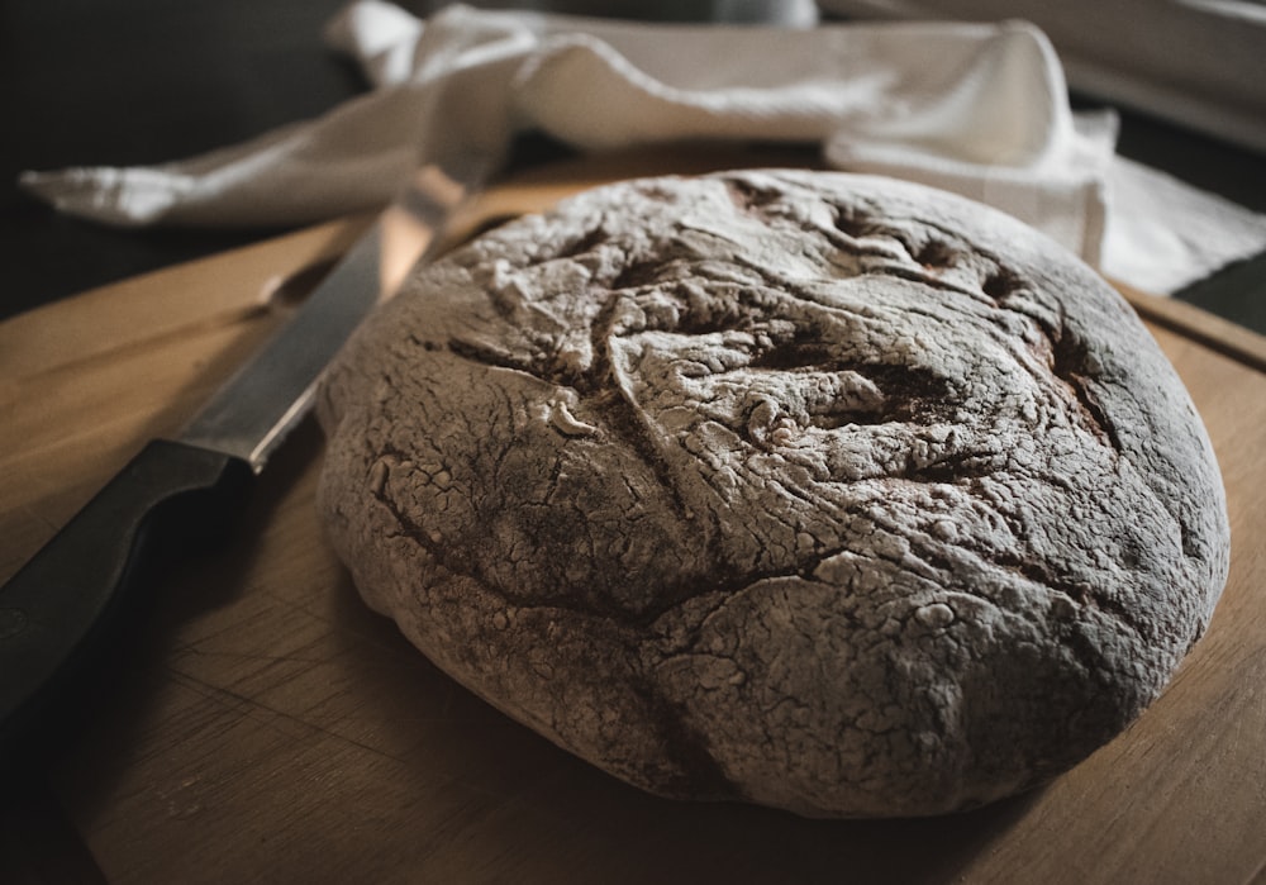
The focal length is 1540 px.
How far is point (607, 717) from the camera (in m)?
0.361
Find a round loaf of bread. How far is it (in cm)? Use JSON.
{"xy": [780, 488], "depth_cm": 36.2}
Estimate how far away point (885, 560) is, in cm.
35.2
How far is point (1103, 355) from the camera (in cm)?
40.4
